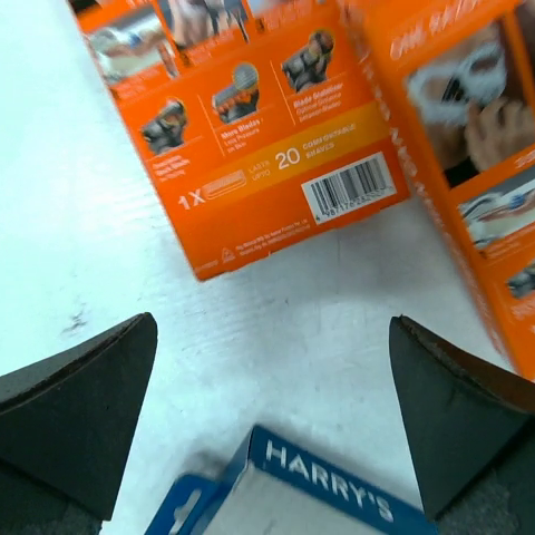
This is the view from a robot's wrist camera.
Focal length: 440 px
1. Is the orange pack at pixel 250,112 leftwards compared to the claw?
yep
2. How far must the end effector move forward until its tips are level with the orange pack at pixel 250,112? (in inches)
3.1 in
